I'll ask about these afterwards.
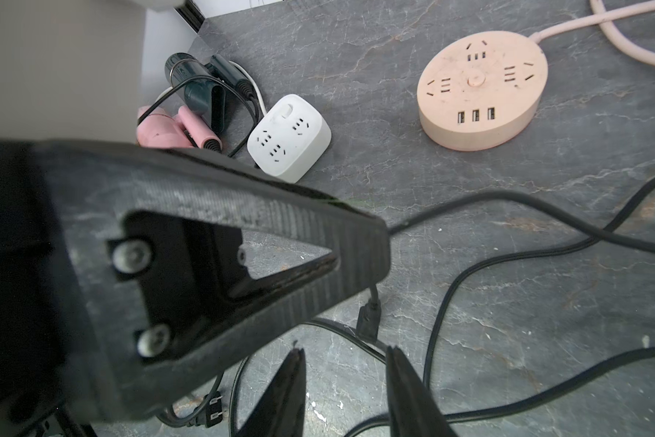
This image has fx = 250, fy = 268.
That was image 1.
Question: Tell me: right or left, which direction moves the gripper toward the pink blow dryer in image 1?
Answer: left

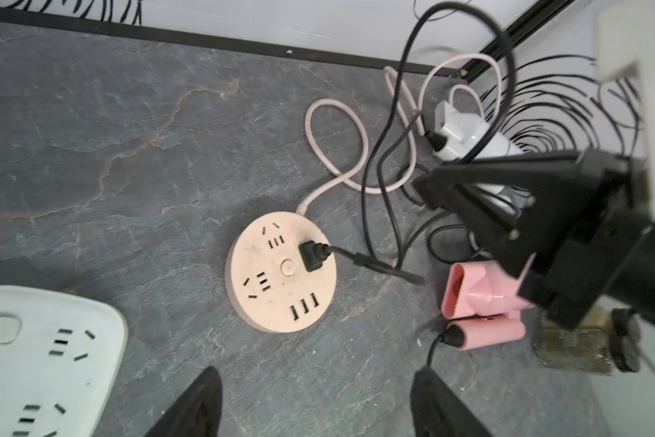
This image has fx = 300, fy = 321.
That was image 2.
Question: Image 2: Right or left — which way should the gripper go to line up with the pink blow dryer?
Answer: right

